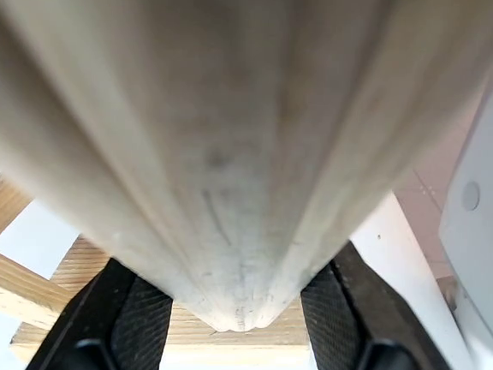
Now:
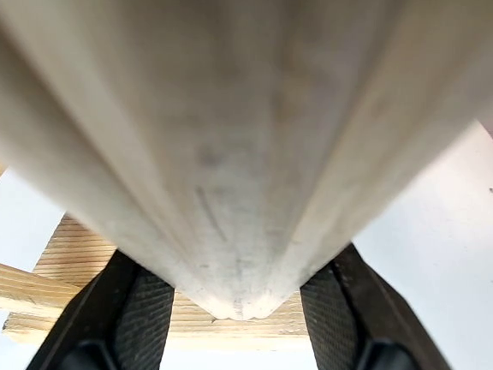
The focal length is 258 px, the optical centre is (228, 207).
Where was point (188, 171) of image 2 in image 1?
moved
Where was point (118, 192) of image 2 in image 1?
moved
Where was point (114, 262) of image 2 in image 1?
on the gripper
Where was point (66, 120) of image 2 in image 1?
moved
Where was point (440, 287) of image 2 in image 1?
hidden
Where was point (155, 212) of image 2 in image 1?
moved
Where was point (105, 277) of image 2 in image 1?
on the gripper
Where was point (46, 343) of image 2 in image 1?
on the gripper
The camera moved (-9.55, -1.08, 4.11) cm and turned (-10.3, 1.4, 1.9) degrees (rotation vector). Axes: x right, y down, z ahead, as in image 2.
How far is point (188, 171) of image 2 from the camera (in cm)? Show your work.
Match in image 1: it moved, so can't triangulate
Depth: about 4.5 cm
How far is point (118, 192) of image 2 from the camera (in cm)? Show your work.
Match in image 1: it moved, so can't triangulate
Depth: about 4.9 cm
